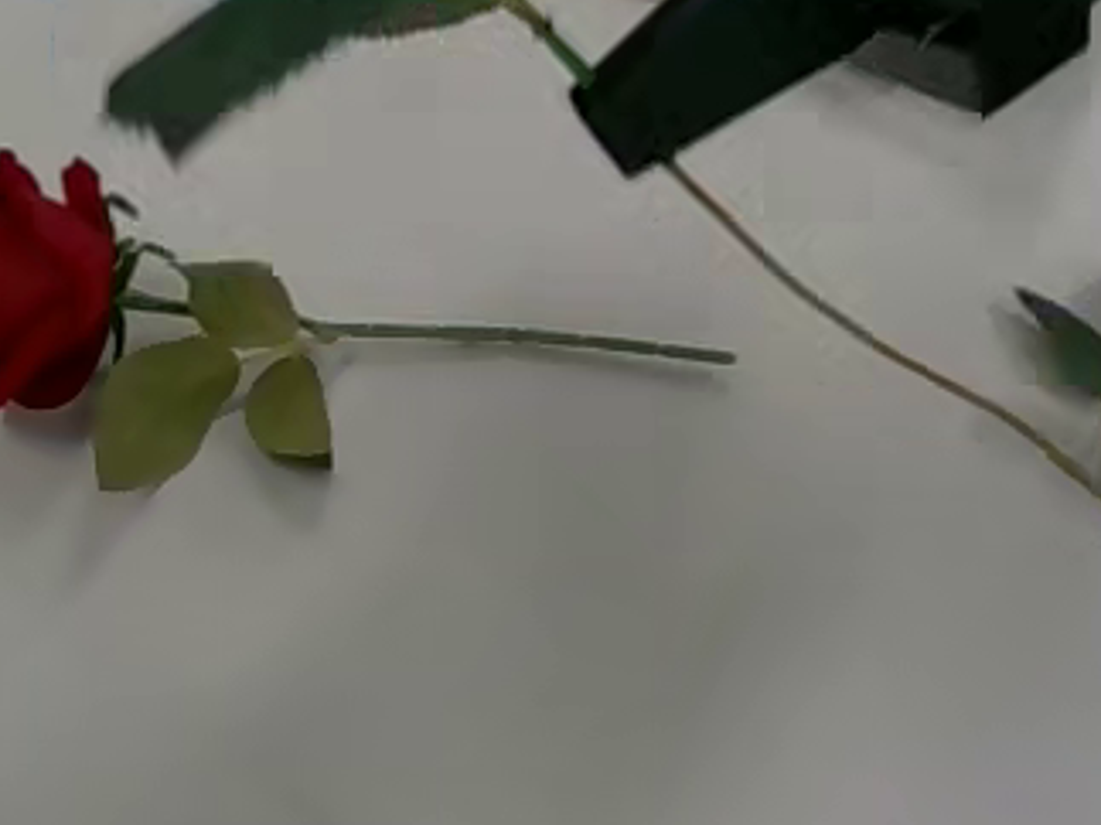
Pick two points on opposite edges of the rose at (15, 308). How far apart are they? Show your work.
Real size ≈ 7.8 cm
Opposite edges: (2, 409), (33, 176)
Apparent size = √((33 - 2)² + (409 - 176)²) = 235 px
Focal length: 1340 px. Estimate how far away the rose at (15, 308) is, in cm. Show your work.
Depth = focal length · real size / apparent size = 1340 · 7.8 / 235 = 44.5 cm
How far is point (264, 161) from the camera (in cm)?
56.1
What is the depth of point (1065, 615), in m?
0.51
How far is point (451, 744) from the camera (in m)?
0.41
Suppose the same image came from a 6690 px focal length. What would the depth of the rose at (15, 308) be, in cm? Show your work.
Depth = focal length · real size / apparent size = 6690 · 7.8 / 235 = 222.1 cm
